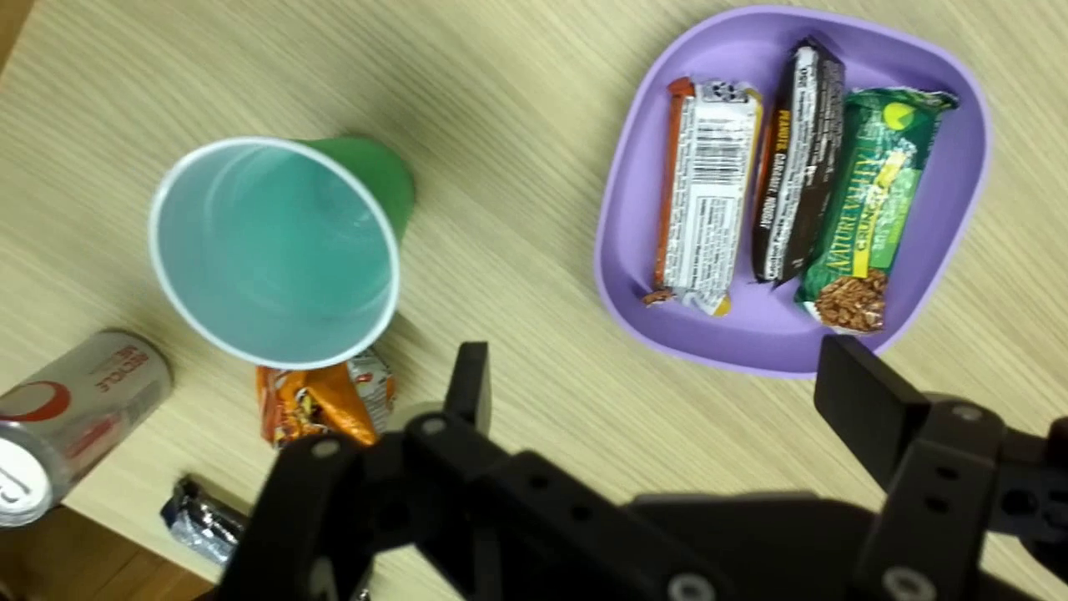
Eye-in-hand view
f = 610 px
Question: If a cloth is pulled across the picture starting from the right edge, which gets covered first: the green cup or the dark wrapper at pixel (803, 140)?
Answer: the dark wrapper

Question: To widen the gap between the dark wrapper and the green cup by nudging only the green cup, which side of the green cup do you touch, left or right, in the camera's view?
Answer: right

